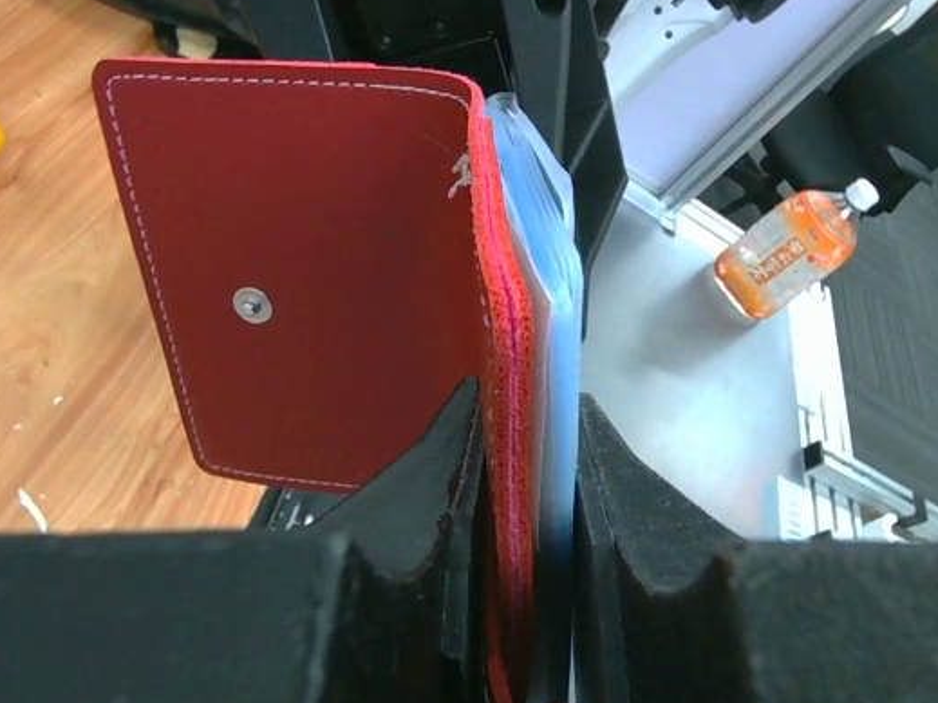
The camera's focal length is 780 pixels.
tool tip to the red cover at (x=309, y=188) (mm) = 57
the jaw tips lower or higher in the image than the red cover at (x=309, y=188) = lower
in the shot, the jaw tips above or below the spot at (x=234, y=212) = below
